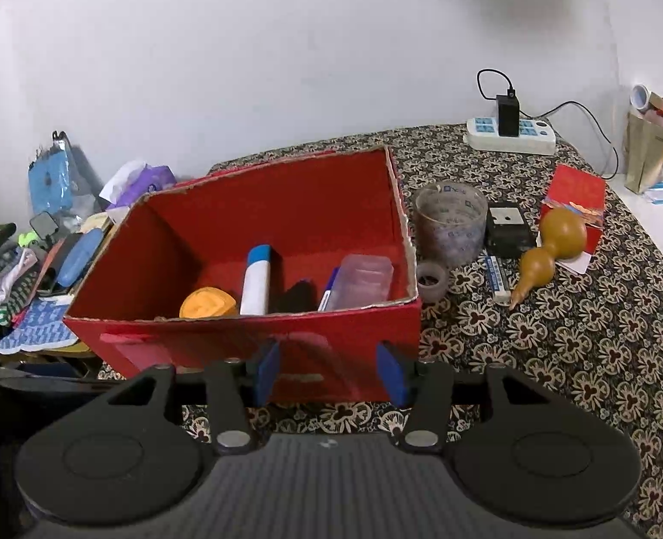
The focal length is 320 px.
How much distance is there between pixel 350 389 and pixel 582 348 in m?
0.220

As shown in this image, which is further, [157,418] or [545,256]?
[545,256]

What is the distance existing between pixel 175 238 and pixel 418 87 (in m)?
0.518

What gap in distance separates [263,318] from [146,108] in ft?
2.241

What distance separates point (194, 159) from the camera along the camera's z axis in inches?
26.53

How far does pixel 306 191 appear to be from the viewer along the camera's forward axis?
0.321 meters

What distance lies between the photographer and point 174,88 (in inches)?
21.56

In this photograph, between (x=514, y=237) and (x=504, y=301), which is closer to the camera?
(x=504, y=301)

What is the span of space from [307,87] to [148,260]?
0.447 meters

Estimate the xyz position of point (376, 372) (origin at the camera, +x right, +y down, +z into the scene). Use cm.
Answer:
(3.0, 6.9, 20.4)

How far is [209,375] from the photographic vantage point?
0.082 metres

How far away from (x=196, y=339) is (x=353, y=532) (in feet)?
0.586

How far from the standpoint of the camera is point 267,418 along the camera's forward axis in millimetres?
251

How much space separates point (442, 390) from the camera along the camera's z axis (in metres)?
0.074

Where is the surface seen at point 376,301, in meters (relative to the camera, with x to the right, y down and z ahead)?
(0.041, 0.029, 0.289)

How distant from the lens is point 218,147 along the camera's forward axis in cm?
65.3

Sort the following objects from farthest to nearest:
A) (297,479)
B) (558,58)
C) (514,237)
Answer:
(558,58) > (514,237) > (297,479)

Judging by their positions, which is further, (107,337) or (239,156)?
(239,156)

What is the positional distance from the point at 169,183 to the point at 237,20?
38.0cm

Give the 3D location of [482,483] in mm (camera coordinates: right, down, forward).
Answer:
(26, 36, 41)

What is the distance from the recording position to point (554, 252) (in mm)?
270

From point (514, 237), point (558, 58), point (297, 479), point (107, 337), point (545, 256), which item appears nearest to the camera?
point (297, 479)

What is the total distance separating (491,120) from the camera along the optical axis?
500 millimetres
